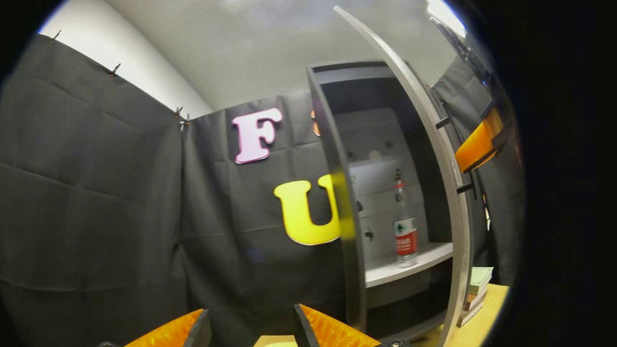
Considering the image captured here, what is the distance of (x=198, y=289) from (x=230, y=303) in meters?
0.20

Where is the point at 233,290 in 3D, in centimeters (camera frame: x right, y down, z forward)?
(-34.2, 65.5, 93.0)

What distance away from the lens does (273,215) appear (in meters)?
1.06

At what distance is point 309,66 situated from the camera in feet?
2.28

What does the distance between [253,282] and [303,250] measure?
30.1 centimetres

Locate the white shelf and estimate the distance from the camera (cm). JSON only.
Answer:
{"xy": [388, 273], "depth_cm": 52.4}

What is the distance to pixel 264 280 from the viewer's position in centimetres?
94.4

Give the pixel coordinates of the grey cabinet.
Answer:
(338, 175)

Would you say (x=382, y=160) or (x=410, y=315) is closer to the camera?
(x=410, y=315)

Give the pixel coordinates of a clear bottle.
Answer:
[404,225]

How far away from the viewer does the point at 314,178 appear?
3.636 ft

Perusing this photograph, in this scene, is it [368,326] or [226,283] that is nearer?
[368,326]

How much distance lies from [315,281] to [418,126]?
86.7 cm

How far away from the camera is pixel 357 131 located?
91.2 centimetres

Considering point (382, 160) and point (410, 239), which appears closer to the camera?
point (410, 239)

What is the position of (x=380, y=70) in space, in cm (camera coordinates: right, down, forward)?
(26.5, -39.4, 67.1)

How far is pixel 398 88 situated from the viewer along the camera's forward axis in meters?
0.75

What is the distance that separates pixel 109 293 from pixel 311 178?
109.5cm

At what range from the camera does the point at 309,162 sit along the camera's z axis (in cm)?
114.4

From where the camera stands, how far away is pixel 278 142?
3.990 feet
